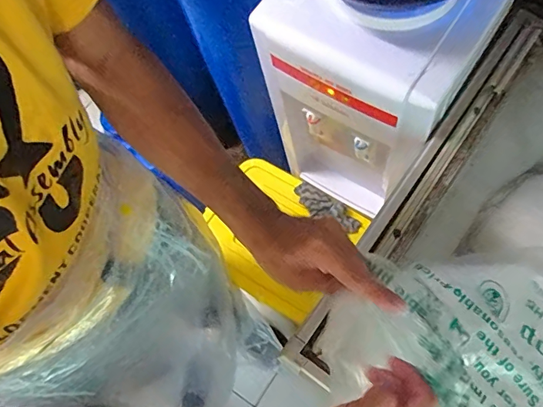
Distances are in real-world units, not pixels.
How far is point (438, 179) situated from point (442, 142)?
55mm

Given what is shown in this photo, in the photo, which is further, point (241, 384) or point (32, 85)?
point (241, 384)

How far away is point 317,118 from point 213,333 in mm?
537

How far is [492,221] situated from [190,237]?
1.649 feet

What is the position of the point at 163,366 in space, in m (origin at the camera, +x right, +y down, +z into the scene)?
(-0.219, 0.334, 0.901)

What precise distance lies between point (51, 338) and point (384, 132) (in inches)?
19.75

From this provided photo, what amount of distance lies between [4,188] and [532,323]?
0.517 m

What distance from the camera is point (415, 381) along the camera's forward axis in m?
0.338

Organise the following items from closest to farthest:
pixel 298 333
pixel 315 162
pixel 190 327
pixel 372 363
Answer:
pixel 372 363, pixel 298 333, pixel 190 327, pixel 315 162

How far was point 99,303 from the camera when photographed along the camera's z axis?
49.7 centimetres

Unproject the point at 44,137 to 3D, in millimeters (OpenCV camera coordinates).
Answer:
(-154, -45, 316)

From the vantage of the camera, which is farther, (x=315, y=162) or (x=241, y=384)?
(x=241, y=384)

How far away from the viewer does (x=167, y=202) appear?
2.014 feet

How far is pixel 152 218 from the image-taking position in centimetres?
58.0

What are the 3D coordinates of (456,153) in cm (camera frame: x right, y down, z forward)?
(27.2, -7.3, 61.1)

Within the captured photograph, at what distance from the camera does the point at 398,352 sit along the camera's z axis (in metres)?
0.370

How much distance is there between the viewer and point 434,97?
0.549 m

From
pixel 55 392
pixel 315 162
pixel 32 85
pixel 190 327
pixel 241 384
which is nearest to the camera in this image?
pixel 32 85

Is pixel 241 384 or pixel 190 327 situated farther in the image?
pixel 241 384

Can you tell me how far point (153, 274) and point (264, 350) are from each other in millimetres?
769

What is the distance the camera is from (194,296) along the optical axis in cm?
77.9

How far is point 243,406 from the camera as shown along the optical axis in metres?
1.289

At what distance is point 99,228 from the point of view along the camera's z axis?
1.533 feet
